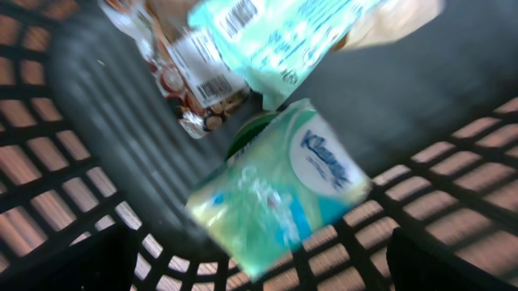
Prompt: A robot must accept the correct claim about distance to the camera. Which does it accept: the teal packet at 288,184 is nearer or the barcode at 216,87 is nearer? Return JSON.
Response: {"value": "the teal packet is nearer"}

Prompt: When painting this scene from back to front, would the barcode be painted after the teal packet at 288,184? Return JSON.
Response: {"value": "no"}

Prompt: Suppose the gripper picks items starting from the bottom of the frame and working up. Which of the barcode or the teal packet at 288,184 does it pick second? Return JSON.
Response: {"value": "the barcode"}

